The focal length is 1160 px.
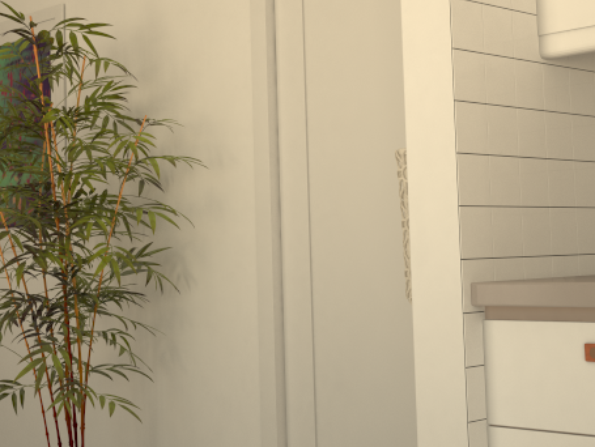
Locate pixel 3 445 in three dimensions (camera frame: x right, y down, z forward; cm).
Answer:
(-110, 82, 439)

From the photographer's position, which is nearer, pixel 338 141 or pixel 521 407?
pixel 521 407

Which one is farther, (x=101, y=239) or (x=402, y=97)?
(x=101, y=239)

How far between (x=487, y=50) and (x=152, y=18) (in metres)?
1.81

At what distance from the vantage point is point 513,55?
224cm

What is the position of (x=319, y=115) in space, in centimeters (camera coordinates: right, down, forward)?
(6, -30, 325)

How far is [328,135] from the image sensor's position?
323 centimetres

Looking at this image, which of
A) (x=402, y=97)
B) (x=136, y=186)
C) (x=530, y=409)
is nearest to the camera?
(x=530, y=409)

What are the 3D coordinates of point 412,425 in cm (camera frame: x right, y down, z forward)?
(30, 52, 302)

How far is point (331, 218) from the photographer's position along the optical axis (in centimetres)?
322

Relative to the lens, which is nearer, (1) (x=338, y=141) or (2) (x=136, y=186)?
(1) (x=338, y=141)

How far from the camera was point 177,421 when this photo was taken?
3.65 m

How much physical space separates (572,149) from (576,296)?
0.51m

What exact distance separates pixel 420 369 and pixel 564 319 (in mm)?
295

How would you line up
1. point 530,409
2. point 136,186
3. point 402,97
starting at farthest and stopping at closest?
point 136,186 > point 402,97 > point 530,409

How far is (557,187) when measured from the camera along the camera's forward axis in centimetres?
232

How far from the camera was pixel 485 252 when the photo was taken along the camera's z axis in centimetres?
214

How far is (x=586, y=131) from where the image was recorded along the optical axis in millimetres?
2408

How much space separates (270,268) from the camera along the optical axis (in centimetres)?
333

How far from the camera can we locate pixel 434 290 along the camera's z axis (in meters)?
2.14

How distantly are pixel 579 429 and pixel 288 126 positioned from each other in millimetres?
1572

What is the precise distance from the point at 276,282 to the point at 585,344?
147 centimetres

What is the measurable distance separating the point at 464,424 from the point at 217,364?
4.99 feet
